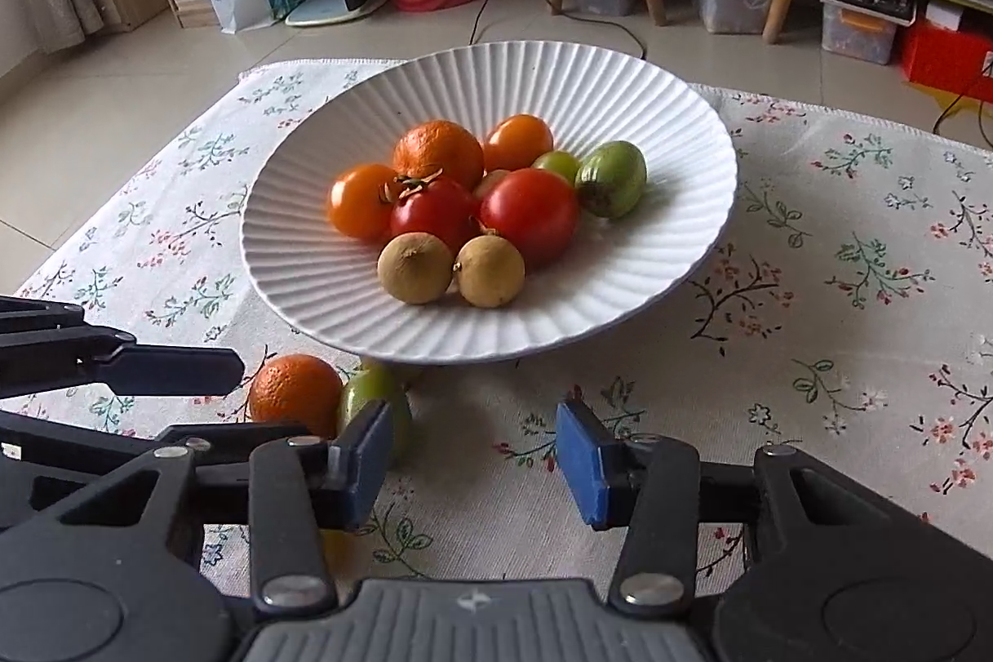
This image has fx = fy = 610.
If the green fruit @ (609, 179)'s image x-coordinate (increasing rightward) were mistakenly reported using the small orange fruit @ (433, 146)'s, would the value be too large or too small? Too small.
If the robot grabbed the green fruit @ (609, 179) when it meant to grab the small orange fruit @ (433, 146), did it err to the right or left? Right.
